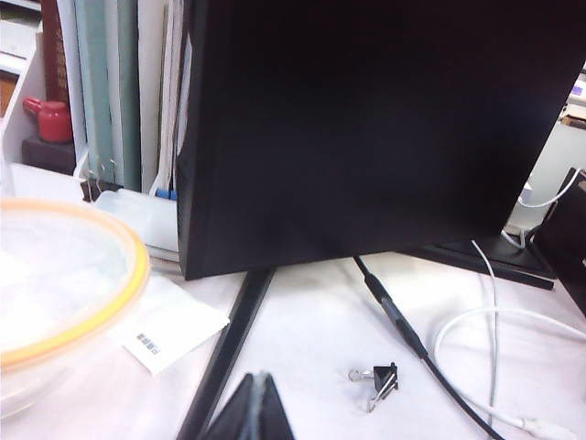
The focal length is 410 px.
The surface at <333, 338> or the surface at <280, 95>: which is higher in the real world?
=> The surface at <280, 95>
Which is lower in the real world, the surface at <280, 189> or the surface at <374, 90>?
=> The surface at <280, 189>
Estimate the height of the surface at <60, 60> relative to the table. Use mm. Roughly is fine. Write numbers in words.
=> One hundred fifty-three millimetres
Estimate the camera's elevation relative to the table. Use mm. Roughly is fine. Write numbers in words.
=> Two hundred forty-two millimetres
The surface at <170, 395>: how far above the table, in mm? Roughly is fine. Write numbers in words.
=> Zero millimetres
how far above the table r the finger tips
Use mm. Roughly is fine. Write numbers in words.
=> One hundred sixty-three millimetres
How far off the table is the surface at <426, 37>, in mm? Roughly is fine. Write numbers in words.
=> Two hundred thirty-six millimetres
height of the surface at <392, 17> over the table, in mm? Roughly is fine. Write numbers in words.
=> Two hundred forty-three millimetres
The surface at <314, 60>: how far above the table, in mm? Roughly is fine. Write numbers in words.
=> Two hundred ten millimetres
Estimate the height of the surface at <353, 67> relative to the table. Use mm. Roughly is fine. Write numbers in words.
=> Two hundred ten millimetres
